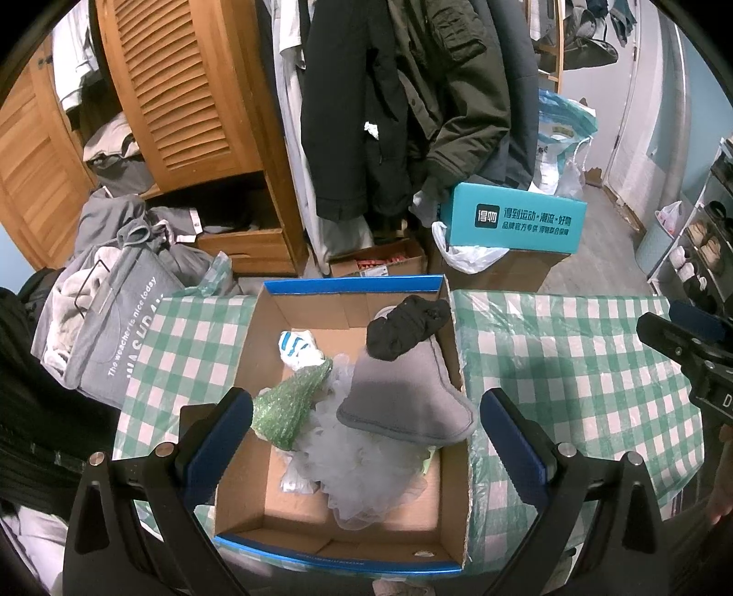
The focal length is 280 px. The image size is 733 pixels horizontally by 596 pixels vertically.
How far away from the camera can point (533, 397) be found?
1.083 ft

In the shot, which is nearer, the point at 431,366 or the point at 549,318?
the point at 431,366

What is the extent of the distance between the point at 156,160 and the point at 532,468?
952mm

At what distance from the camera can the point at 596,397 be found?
0.32 m

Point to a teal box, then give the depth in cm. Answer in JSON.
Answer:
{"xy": [513, 218], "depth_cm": 51.2}

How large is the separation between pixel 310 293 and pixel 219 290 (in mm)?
361

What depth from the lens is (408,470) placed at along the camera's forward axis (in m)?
0.22

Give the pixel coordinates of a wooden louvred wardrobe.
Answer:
[183, 92]

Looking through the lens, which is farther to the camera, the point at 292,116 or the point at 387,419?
the point at 292,116

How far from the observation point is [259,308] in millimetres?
331

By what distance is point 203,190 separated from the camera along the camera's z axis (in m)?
0.87

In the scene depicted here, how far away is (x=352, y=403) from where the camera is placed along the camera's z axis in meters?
0.21

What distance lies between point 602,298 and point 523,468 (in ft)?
1.69

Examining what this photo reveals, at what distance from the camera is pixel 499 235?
21.20 inches

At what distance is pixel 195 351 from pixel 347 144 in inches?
18.94

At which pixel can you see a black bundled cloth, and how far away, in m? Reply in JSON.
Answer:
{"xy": [406, 328], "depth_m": 0.247}

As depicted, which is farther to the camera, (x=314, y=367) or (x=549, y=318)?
(x=549, y=318)

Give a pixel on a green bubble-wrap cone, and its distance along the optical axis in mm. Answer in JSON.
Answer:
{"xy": [289, 404], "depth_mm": 259}

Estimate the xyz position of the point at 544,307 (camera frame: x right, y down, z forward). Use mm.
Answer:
(297, -2, 395)

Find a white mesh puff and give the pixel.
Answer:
[353, 472]

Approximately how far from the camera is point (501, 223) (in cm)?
52.2

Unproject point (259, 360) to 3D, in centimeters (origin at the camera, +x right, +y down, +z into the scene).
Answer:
(-13.0, 6.3, 32.4)

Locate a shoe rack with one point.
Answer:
(706, 248)
